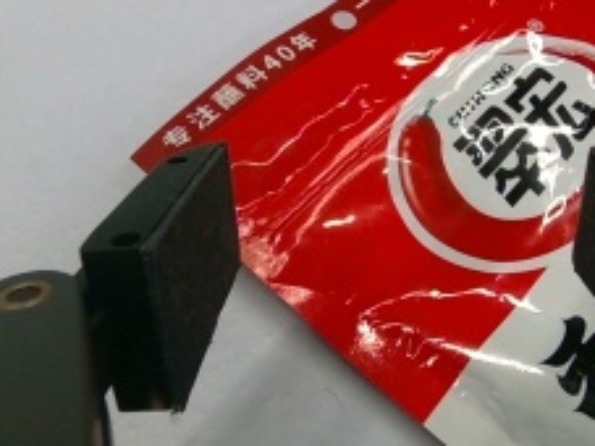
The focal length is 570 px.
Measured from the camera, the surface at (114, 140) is 17.2cm away.
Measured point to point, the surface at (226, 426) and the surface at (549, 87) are 12.8cm apart.
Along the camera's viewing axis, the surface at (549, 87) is 16.1cm out.
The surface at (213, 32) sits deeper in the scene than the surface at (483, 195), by 4.8cm.
